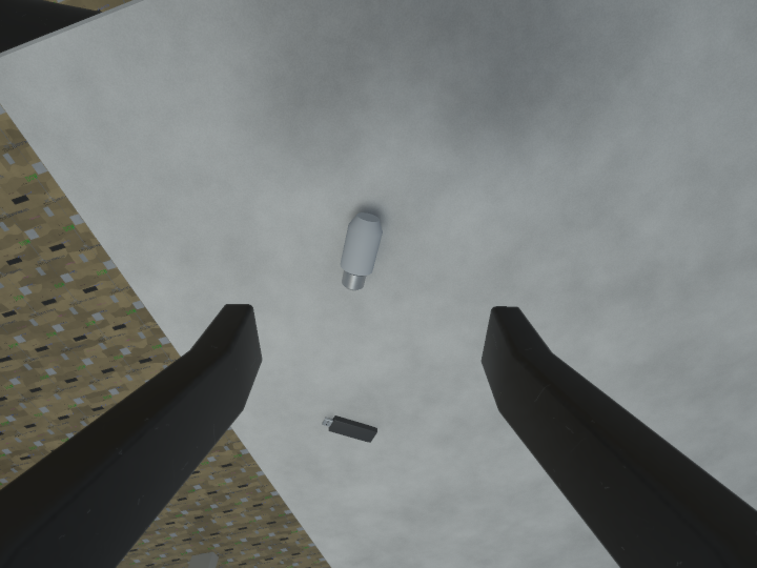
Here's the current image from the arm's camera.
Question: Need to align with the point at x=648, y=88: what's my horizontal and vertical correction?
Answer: right 14.4 cm / up 5.5 cm

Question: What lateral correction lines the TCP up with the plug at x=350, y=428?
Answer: left 2.0 cm

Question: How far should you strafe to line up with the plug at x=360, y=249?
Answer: left 0.8 cm

